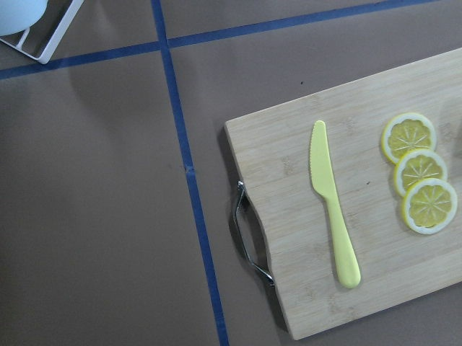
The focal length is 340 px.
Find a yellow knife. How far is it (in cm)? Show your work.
Location: (349, 273)
Edges: (312, 129), (350, 287)
Size in pixels = sqrt((350 - 312)^2 + (287 - 129)^2) = 163 px
Actual size: about 16.9 cm
Distance = focal length * actual size / size in pixels = 340 * 16.9 / 163 = 35.3 cm
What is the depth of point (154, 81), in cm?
35.5
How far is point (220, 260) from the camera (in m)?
0.355
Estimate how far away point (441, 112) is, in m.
0.359
